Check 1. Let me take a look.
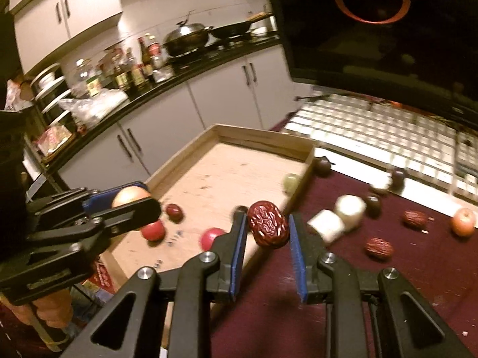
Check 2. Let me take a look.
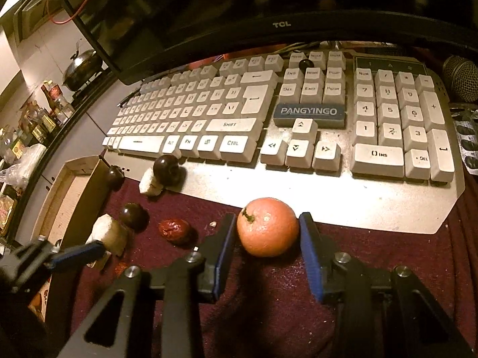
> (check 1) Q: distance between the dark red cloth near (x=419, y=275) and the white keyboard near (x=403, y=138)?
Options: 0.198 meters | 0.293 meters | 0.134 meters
0.198 meters
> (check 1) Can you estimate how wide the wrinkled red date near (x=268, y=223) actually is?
0.021 meters
